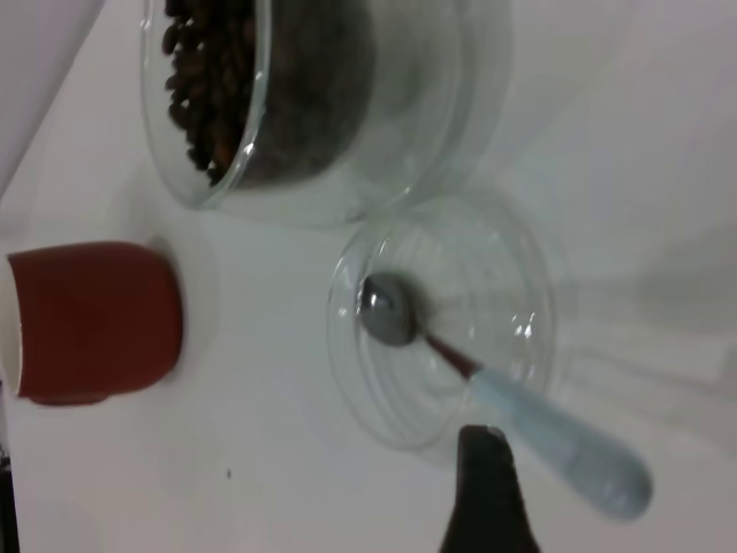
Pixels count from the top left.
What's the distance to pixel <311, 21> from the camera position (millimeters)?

181mm

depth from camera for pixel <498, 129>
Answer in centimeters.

21.3cm

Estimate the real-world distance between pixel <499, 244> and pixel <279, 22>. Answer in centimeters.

9.1cm

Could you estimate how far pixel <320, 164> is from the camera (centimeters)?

20.5cm

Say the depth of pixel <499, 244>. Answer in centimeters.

21.4cm

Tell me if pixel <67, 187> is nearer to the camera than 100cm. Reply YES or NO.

YES

